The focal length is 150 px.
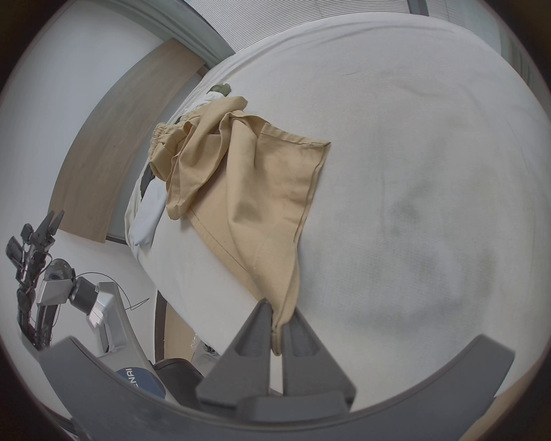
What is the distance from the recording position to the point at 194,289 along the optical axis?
0.20 meters

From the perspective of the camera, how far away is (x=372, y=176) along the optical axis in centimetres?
12.1

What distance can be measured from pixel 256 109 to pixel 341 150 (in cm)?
21.0

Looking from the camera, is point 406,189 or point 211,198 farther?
point 211,198

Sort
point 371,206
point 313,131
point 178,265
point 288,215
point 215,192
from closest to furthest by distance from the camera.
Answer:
point 371,206 → point 288,215 → point 313,131 → point 215,192 → point 178,265

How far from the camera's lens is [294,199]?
0.480ft

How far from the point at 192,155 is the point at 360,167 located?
217 mm

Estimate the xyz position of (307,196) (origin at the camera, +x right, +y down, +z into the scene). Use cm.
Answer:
(3.2, -2.4, 14.4)

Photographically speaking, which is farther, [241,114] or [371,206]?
[241,114]

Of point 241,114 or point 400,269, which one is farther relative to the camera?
point 241,114

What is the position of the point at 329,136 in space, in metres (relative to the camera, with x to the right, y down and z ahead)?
(0.064, -0.100, 0.156)

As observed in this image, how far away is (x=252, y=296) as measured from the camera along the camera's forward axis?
15.0 centimetres

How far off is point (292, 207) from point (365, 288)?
0.10 m

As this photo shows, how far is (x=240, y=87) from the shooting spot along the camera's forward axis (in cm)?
33.8

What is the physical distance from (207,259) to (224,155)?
152 millimetres

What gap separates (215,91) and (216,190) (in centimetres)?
42.5

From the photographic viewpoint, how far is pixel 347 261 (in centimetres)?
11.4

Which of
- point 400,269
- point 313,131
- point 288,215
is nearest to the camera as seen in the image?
point 400,269

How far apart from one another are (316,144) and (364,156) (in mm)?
55

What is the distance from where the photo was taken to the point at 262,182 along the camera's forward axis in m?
0.16

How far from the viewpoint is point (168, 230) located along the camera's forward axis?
28.8 centimetres

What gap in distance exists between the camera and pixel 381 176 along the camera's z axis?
0.381ft

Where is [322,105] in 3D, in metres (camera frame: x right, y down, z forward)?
(0.068, -0.165, 0.174)
